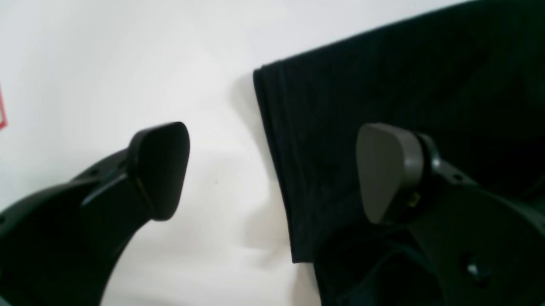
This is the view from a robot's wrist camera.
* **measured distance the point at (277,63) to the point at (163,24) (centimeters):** 12.8
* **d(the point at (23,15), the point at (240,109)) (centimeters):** 31.0
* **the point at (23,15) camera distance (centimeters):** 27.5
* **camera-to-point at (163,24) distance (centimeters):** 23.2
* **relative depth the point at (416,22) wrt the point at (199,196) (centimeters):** -6.4
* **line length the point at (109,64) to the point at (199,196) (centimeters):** 17.6
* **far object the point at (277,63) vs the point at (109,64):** point at (109,64)
